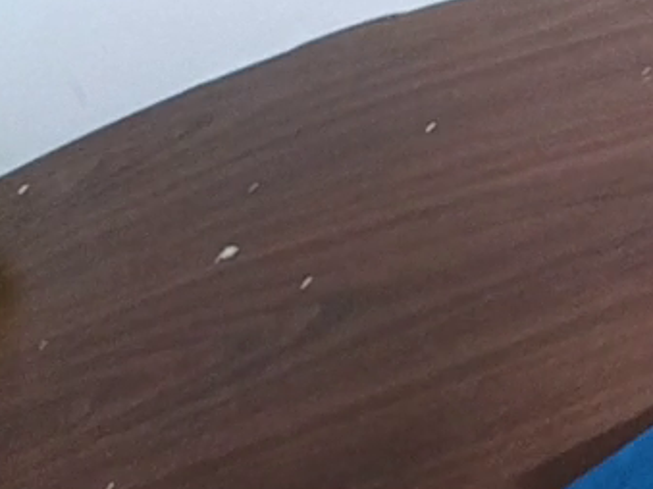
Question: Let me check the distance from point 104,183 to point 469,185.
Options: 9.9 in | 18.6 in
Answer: 9.9 in

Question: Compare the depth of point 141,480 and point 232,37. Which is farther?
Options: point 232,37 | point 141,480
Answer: point 232,37

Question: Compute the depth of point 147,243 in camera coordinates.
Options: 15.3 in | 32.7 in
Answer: 15.3 in

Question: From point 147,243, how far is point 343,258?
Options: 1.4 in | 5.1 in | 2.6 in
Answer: 5.1 in

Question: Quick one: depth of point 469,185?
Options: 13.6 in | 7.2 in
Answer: 13.6 in

